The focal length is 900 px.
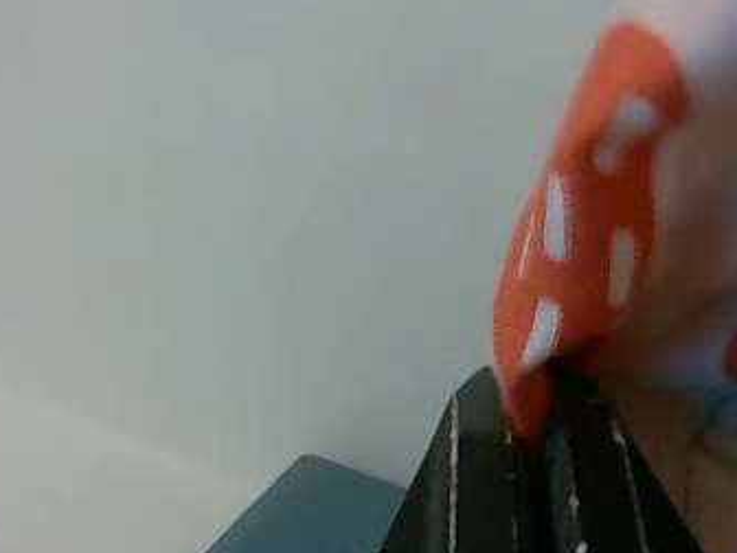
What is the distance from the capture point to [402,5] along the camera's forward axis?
2.582 ft

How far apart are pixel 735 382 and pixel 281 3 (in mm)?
724

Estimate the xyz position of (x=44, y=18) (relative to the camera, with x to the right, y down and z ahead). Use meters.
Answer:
(-0.279, -0.224, 0.797)

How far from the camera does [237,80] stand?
796 mm

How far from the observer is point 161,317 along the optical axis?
0.884 metres

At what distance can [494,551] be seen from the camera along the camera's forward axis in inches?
2.96

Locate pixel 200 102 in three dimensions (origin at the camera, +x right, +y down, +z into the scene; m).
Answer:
(-0.146, -0.154, 0.801)

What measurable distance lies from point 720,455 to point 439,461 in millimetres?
45

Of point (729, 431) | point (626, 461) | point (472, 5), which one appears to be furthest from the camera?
point (472, 5)

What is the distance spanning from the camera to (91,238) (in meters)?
0.848

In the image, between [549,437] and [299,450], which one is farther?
[299,450]

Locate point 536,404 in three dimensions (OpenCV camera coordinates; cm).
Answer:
(1.6, 1.2, 8.7)

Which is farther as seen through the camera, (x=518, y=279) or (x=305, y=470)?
(x=305, y=470)

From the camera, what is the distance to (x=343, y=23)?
786mm

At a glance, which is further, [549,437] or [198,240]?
[198,240]

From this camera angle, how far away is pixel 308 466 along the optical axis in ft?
2.867

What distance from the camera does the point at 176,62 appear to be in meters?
0.792

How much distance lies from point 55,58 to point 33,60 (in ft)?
0.066

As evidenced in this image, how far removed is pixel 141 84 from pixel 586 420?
769 millimetres

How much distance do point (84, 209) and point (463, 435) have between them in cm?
80.0

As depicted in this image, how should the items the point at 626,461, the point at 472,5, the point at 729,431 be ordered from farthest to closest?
1. the point at 472,5
2. the point at 729,431
3. the point at 626,461

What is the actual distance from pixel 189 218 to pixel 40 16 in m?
0.215

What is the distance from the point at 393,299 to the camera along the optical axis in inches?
32.96
